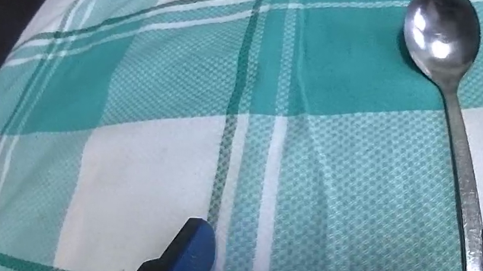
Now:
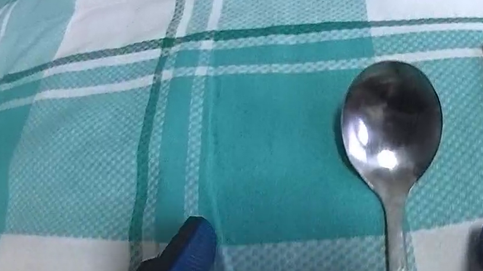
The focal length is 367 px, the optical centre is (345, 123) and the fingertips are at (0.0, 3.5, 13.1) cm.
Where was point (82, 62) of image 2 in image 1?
[185, 5]
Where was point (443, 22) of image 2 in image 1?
out of view
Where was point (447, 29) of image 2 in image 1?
out of view
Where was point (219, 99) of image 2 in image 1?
[308, 23]
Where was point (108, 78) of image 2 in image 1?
[210, 14]
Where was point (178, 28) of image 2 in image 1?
out of view
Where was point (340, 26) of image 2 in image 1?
out of view
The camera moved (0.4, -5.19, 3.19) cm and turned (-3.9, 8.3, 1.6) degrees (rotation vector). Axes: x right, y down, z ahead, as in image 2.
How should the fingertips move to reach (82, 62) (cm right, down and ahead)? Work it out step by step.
Same point in image 1: (185, 5)
Lens distortion: noticeable, but triangulation still works here
With the camera's turn undone = (185, 5) rotated by (3.9, -8.3, -1.6) degrees = (108, -28)
Parallax in y = -28 - 62 = -90 px
Pixels from centre = -28 - 123 = -151 px
Depth = (focal length * move down - pixels from centre * move ahead) / parallax = (367 * (-5.19) - (-151) * 3.19) / (-90) = (-1904.73 - (-481.69)) / (-90) = -1423.04 / (-90) = 15.8 cm
Right of the camera: about -14.2 cm
Down from the camera: about -3.3 cm
Offset = (right, down, depth) - fingertips = (-14.2, -3.3, 15.8) - (0.0, 3.5, 13.1) = (-14.2, -6.8, 2.7) cm
Between the fingers? no
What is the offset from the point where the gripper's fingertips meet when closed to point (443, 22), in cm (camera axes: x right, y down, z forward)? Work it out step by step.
Same point in image 1: out of view, so can't triangulate
Depth by eye: about 16.4 cm
Right of the camera: about 4.6 cm
Down from the camera: about -4.8 cm
Offset = (right, down, depth) - fingertips = (4.6, -4.8, 16.4) - (0.0, 3.5, 13.1) = (4.6, -8.3, 3.3) cm
Between the fingers? no
